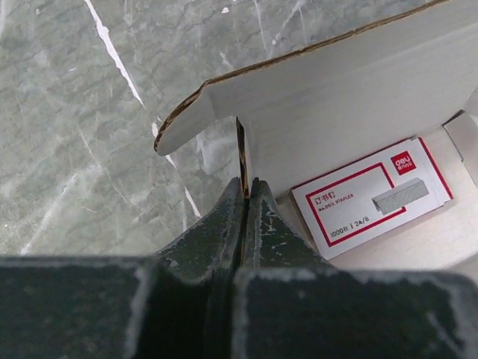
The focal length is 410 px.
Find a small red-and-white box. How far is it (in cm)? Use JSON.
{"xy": [366, 197], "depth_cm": 20.0}
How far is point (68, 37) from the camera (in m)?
0.236
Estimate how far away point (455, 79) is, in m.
0.162
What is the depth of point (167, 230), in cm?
21.0
